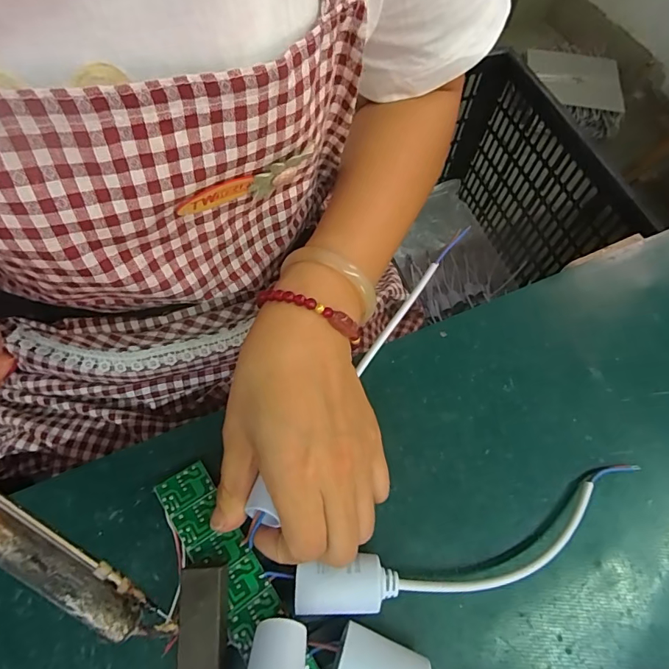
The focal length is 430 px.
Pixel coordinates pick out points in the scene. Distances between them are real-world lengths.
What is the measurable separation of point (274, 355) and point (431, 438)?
0.118m

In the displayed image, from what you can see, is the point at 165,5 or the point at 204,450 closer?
the point at 165,5

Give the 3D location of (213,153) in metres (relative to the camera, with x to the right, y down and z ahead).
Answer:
(-0.053, -0.078, 0.187)

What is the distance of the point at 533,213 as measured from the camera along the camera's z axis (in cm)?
97.0

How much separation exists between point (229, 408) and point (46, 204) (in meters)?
0.120

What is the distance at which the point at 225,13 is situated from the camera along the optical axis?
6.34 inches

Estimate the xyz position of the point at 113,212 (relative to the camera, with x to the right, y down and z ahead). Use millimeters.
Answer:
(-95, -52, 185)

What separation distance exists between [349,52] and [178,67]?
0.295 feet

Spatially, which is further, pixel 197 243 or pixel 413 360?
pixel 413 360

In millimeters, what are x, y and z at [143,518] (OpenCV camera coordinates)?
(-108, 103, 242)

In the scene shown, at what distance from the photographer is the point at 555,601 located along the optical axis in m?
0.237

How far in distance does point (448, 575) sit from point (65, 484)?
220mm

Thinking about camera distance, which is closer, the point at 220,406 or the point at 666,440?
the point at 666,440

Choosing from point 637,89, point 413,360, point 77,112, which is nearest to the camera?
point 77,112

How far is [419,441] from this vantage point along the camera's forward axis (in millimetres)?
267

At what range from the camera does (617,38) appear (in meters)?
1.381

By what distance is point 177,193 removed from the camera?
192mm

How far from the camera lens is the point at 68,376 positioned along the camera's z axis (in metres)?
0.350

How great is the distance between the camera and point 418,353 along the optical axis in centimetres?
28.8

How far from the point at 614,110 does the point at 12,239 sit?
1.598 m

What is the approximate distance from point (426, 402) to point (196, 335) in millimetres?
178

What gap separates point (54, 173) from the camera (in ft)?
0.542

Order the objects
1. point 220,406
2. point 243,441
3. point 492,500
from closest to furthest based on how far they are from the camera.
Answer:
point 243,441 → point 492,500 → point 220,406
